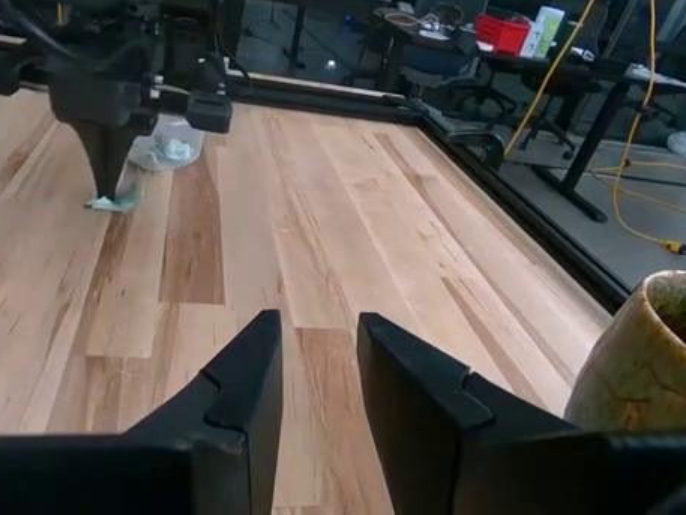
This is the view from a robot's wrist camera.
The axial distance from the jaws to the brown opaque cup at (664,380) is 6 cm.
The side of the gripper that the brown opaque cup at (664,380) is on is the right.
